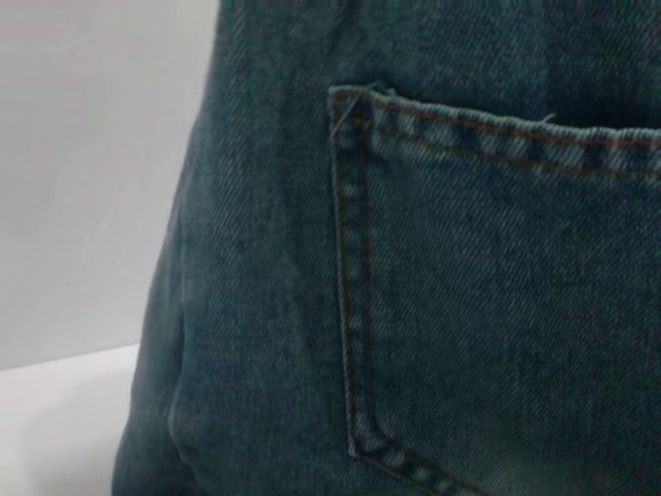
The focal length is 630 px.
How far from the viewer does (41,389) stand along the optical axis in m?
0.334

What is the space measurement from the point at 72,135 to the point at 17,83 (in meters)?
0.035

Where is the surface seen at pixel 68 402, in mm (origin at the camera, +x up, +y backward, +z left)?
(-79, -332, 133)

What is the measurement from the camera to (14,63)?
26.0cm

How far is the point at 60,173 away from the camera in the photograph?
29.8 centimetres

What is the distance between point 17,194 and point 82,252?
0.161ft

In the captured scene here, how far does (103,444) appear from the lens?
12.21 inches

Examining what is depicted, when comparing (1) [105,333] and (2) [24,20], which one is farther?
(1) [105,333]

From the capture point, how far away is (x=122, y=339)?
1.234 ft

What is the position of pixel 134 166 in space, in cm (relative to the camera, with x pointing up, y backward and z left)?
(4.3, -32.5, 9.7)

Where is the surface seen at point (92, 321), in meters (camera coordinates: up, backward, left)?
(-0.040, -0.354, 0.129)

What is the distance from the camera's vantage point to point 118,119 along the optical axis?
1.000 feet

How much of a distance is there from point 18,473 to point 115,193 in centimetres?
13.8

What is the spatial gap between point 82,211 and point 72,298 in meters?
0.051

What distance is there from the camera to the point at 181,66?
0.315m

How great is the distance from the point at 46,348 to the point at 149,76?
0.512ft

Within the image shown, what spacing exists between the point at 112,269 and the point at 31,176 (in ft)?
0.242

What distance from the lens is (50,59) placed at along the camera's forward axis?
0.269 metres

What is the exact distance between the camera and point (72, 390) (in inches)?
13.41
